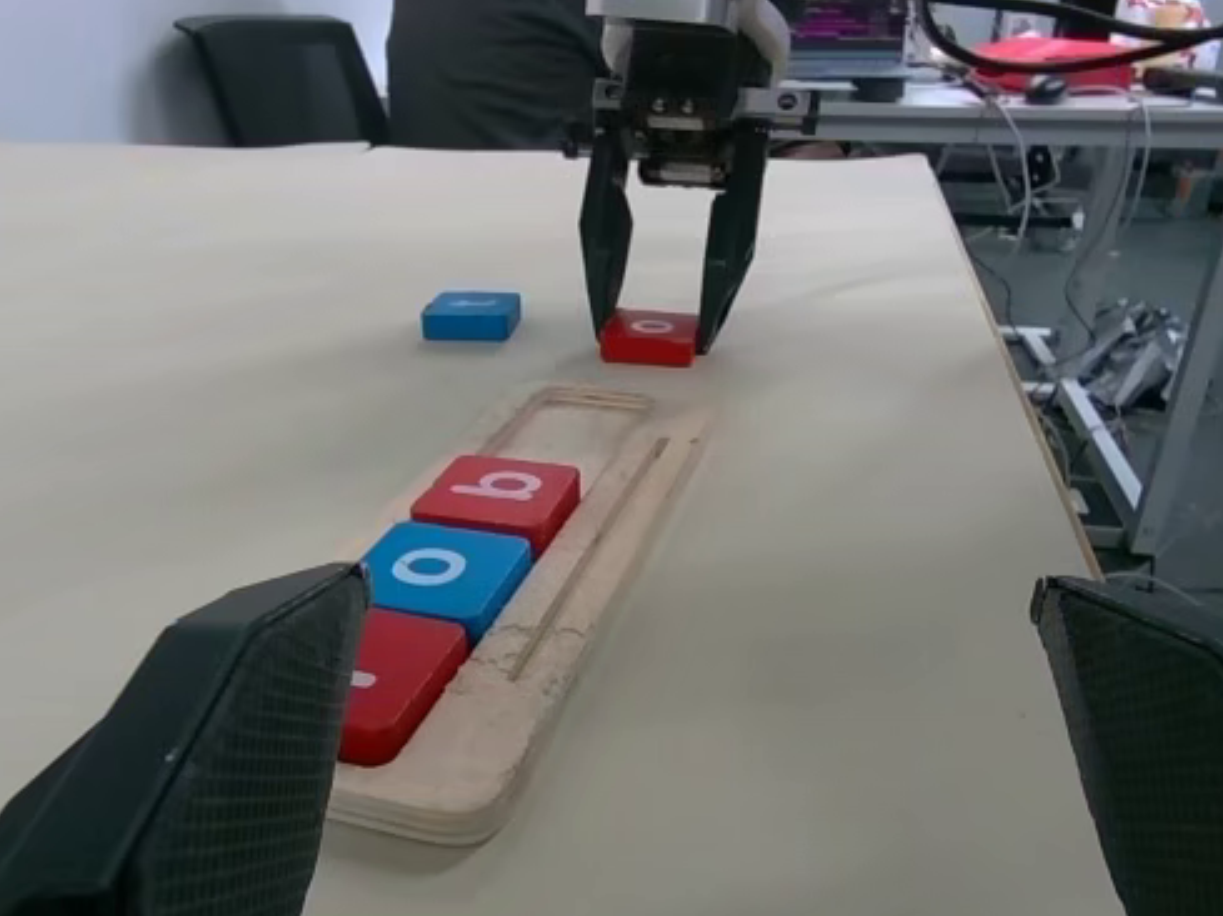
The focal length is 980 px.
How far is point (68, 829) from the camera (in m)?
0.056
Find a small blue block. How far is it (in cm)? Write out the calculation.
Position in the image: (481, 311)
Edge pixels: (423, 317), (521, 317)
Size in pixels = 521 - 423 = 98 px
Actual size: about 3.2 cm
Distance = focal length * actual size / size in pixels = 980 * 3.2 / 98 = 32.0 cm
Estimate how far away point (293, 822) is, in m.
0.076
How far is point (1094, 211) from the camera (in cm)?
138.3
